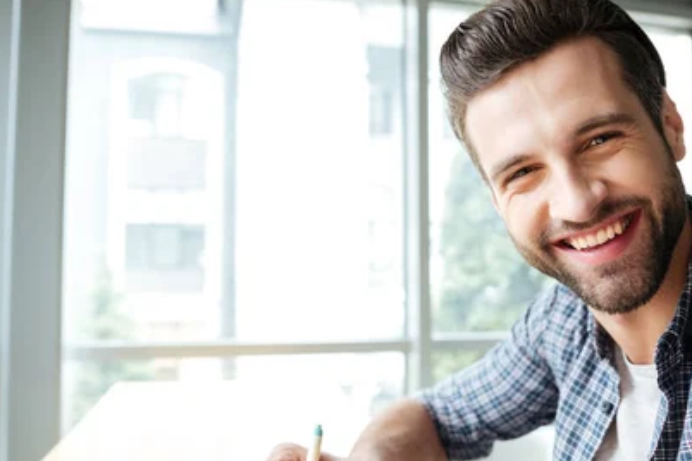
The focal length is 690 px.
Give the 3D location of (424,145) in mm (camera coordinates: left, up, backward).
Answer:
(-372, 401, -3262)

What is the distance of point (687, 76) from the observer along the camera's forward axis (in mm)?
3693

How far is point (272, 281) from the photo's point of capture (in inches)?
129

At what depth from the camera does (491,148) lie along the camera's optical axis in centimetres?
110

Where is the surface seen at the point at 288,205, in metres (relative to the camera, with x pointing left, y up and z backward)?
(0.27, 0.12, -3.29)

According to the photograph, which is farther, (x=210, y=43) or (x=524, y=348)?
(x=210, y=43)

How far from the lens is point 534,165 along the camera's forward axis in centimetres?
106

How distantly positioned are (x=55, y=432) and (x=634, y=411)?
247 centimetres

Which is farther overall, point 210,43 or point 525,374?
point 210,43

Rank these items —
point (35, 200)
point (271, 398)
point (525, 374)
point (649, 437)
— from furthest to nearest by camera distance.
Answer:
point (35, 200) → point (271, 398) → point (525, 374) → point (649, 437)

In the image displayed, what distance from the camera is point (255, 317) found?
324 centimetres

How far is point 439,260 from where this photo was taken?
3.38m

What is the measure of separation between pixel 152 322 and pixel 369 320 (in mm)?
985

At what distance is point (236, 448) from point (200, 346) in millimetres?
1819

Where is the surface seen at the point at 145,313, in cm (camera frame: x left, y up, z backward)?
(89, -37, -317)

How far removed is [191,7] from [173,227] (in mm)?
1013

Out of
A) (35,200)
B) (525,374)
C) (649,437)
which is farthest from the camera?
(35,200)

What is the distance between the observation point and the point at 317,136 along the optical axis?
131 inches

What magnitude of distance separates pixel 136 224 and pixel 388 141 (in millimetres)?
1222

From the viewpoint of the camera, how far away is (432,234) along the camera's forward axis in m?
3.35

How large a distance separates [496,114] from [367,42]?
245cm

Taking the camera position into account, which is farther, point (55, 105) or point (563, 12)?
point (55, 105)

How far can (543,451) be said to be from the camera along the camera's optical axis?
1782 mm
